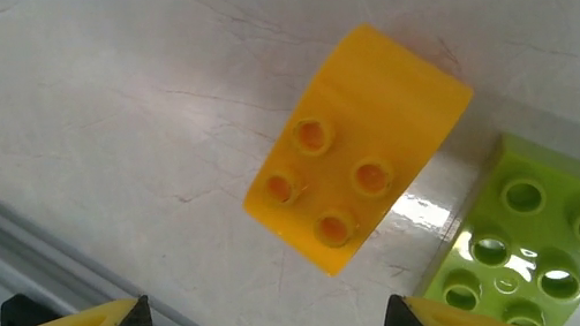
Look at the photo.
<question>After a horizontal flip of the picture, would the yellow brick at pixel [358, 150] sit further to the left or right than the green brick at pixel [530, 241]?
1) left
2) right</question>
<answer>2)</answer>
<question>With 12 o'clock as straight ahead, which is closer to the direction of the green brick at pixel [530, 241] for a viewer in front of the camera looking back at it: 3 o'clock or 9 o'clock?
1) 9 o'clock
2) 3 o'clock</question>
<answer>1)</answer>
